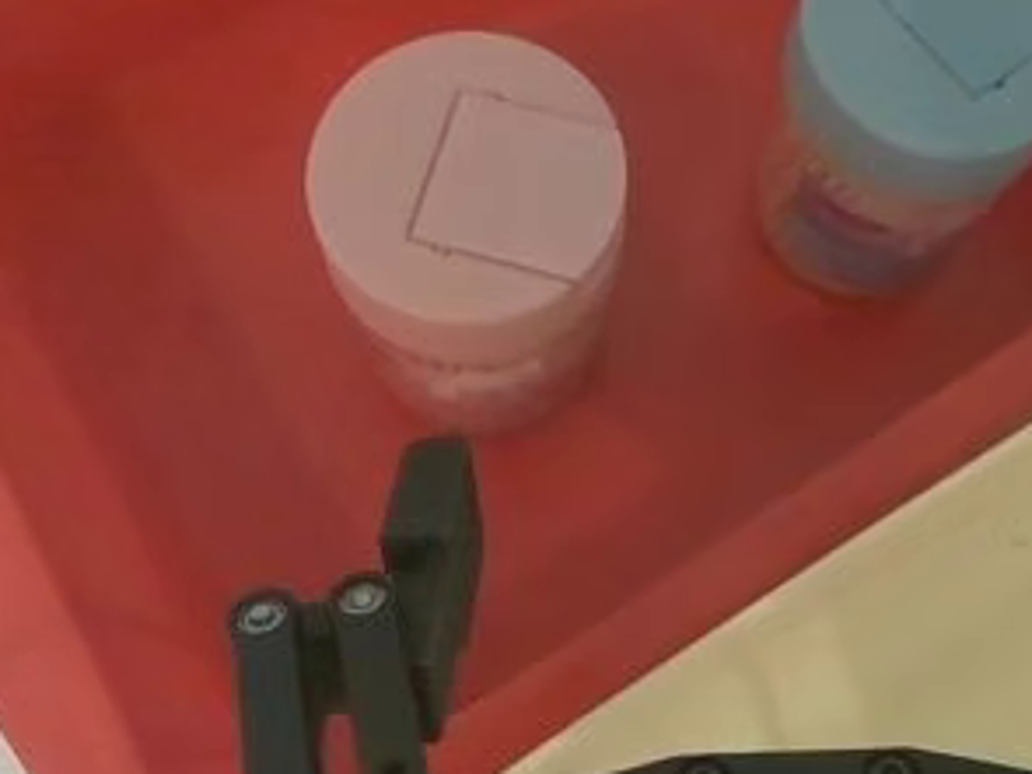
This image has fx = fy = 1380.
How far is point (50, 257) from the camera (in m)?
0.280
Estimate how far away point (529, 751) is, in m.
0.189
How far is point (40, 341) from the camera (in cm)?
27.4
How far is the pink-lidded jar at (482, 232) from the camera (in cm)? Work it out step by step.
Physical size ≈ 4.5 cm
Edges: (316, 232), (620, 232)
Size in the image = 620 − 316 = 304 px
Distance from the camera = focal length × physical size / size in the image = 1380 × 4.5 / 304 = 20.4 cm
